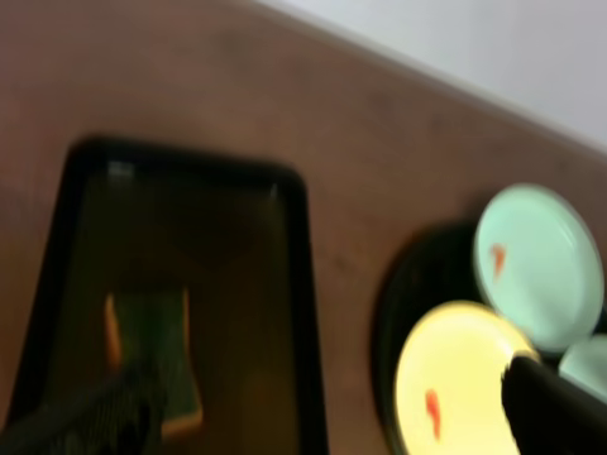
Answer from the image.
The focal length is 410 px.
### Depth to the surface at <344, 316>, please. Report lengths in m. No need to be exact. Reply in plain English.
The camera is 0.38 m from the surface at <344, 316>.

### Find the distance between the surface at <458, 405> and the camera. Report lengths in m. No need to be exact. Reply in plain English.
It's roughly 0.37 m from the lens.

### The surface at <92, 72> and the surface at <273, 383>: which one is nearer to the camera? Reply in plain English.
the surface at <273, 383>

